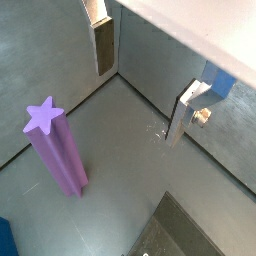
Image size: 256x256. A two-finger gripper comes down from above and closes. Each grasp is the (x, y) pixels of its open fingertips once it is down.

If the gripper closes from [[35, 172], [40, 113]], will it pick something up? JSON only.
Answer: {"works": true}

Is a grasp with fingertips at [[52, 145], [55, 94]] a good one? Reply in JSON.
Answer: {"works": false, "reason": "finger_hits_object"}

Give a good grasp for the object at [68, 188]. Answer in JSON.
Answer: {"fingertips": [[26, 156], [76, 120]]}

